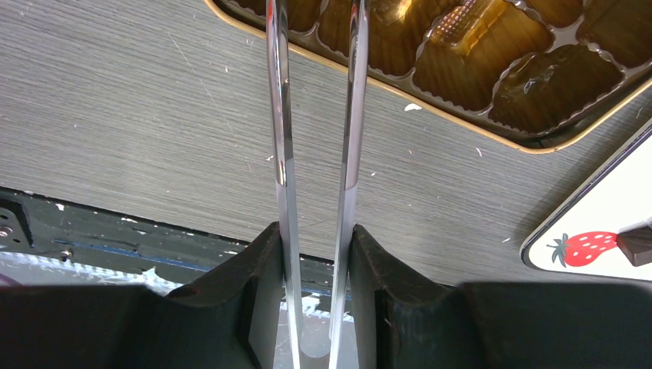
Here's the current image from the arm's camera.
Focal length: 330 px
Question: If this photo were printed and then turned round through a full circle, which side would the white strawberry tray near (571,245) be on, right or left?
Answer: right

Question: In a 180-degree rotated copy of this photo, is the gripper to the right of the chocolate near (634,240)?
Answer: yes

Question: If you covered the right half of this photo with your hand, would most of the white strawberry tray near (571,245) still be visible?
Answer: no

